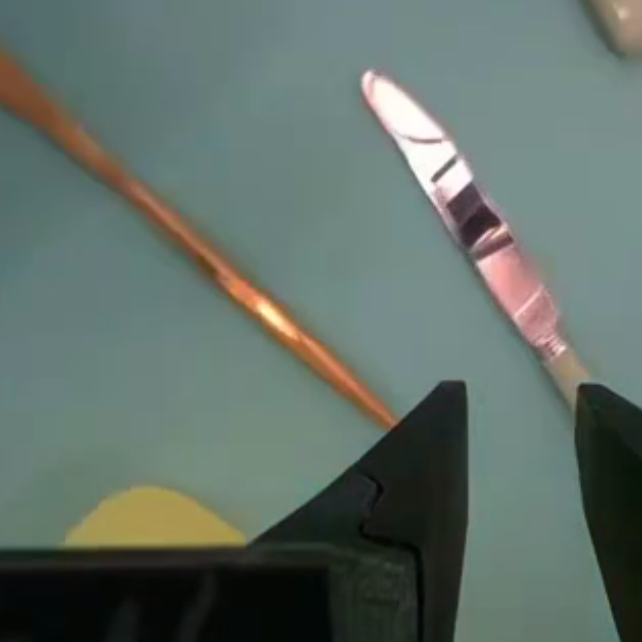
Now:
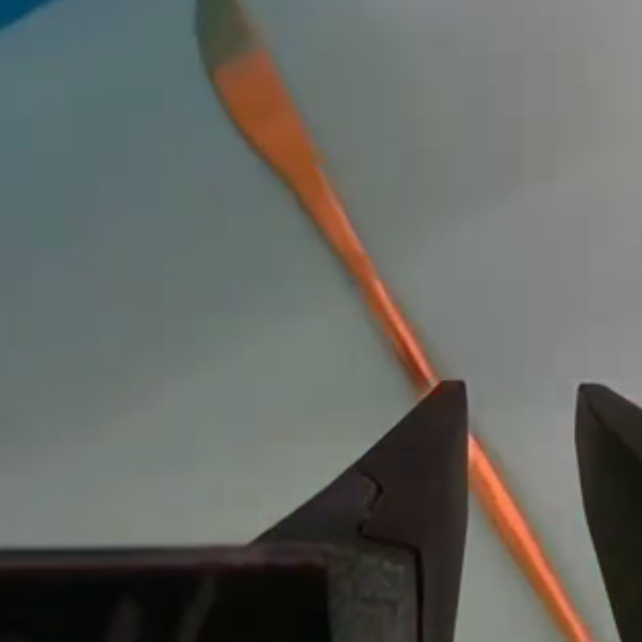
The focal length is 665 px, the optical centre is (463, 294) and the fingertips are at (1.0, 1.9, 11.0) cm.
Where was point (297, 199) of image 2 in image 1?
[36, 131]
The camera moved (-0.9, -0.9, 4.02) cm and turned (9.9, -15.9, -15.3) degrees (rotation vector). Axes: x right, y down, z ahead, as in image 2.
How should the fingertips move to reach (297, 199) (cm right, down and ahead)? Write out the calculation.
In image 1: (36, 131)
Lens distortion: small
With the camera's turn undone = (36, 131) rotated by (-9.9, 15.9, 15.3) degrees = (304, 191)
Parallax in y = 191 - 199 = -8 px, too small to triangulate
Estimated depth ≈ 16.4 cm
Right of the camera = (x - centre x) · depth / focal length = (297 - 463) · 16.4 / 665 = -4.1 cm
Down from the camera = (y - centre y) · depth / focal length = (199 - 294) · 16.4 / 665 = -2.3 cm
Offset = (right, down, depth) - fingertips = (-4.1, -2.3, 16.4) - (1.0, 1.9, 11.0) = (-5.1, -4.2, 5.4) cm
Would closing now pinch that exact spot? no
